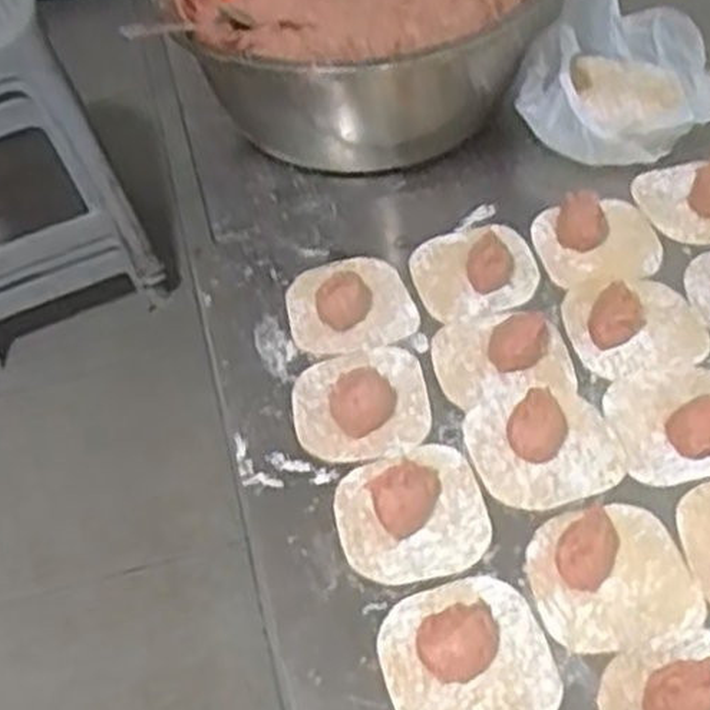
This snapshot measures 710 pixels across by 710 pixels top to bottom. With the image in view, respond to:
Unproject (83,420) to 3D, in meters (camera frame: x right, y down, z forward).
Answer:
(-0.428, 0.104, 1.627)

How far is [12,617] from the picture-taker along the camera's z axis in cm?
142.1

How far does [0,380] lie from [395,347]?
1184 millimetres

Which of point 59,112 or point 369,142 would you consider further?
point 59,112

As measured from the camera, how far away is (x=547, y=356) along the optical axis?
1.987 feet

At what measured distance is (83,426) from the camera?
1621mm

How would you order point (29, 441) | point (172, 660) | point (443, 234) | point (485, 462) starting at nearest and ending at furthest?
point (485, 462), point (443, 234), point (172, 660), point (29, 441)

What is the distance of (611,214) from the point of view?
2.217 feet

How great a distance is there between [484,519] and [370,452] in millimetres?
76

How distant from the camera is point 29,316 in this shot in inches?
65.64

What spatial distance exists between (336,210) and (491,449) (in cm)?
23.0

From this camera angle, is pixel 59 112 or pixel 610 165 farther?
pixel 59 112

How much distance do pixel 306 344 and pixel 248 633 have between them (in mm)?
815

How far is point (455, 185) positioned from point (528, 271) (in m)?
0.118

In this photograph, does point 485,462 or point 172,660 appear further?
point 172,660

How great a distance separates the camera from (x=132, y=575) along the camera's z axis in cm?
145.4

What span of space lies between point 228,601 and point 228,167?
2.384 ft

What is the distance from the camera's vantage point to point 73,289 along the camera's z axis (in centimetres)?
168.1

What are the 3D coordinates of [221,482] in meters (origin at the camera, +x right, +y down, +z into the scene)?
(-0.200, 0.191, 1.547)

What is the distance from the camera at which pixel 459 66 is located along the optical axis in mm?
675

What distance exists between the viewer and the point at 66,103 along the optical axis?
147.5 cm

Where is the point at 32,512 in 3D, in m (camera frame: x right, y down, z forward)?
(-0.476, 0.233, 1.524)

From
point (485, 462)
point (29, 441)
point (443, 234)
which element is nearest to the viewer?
point (485, 462)
